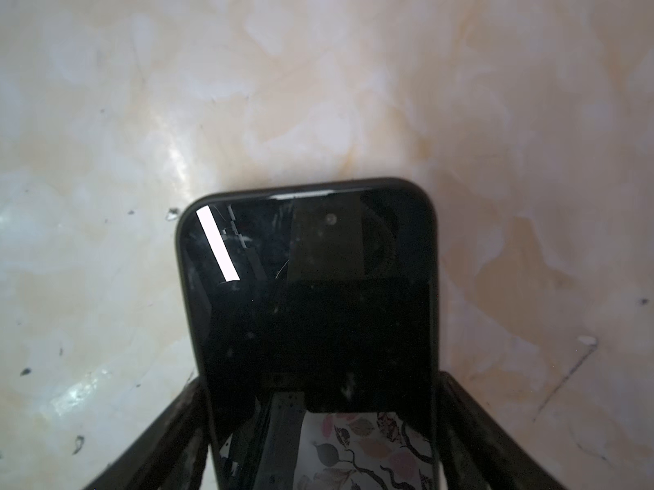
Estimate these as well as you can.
Give the depth of the surface at (458, 227) relative to the camera. I need it in metres. Number only.
0.090
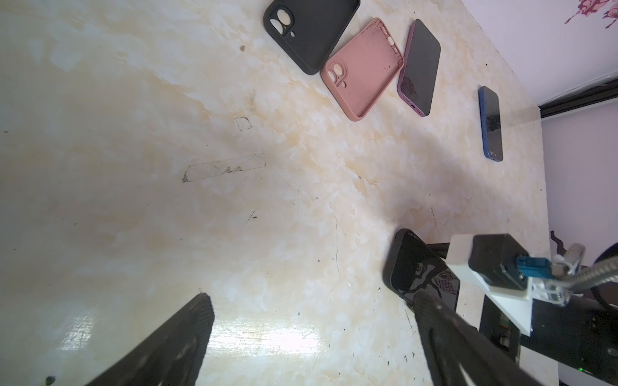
Give the depth of the surface at (313, 68) relative to the camera. I need it in metres. Number only.
0.240
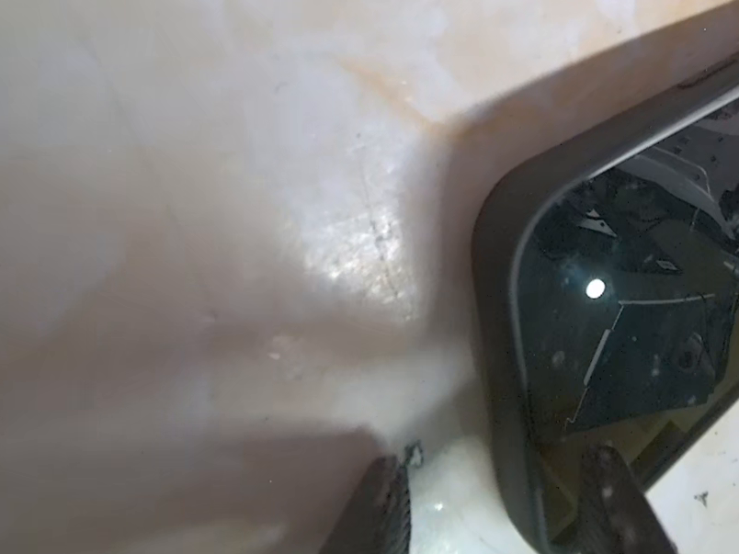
Give the depth of the surface at (217, 537) relative to the camera. I need it in metres. Number only.
0.096
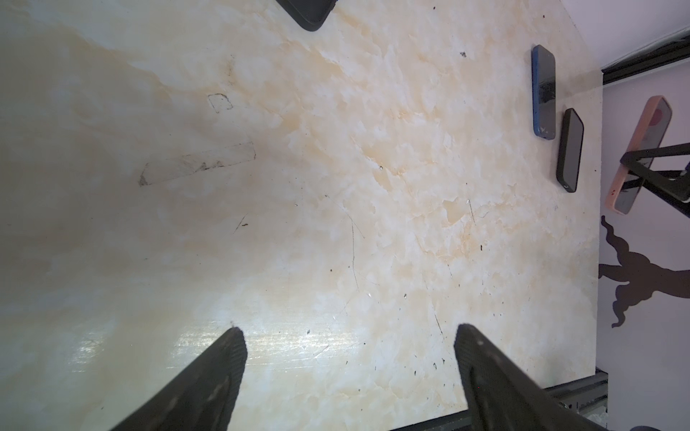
Give the depth of the surface at (185, 46) relative to the camera. I need it in metres. Number only.
0.157
